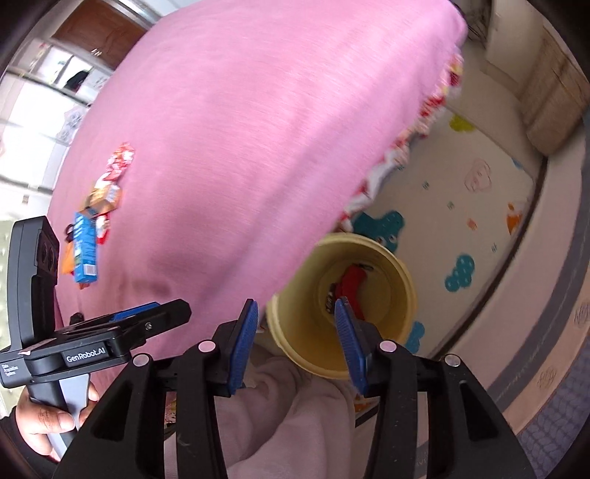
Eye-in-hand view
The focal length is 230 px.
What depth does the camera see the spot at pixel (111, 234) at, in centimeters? Close to 32.4 centimeters.
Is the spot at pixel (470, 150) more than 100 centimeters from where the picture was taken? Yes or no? No.
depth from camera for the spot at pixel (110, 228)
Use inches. It's 13.0 inches away.
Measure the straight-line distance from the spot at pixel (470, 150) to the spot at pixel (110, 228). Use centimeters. Just about 100.8 centimeters.
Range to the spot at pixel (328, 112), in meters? It's roughly 0.208 meters from the lens.
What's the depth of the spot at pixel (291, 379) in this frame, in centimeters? Maybe 64.6 centimeters.
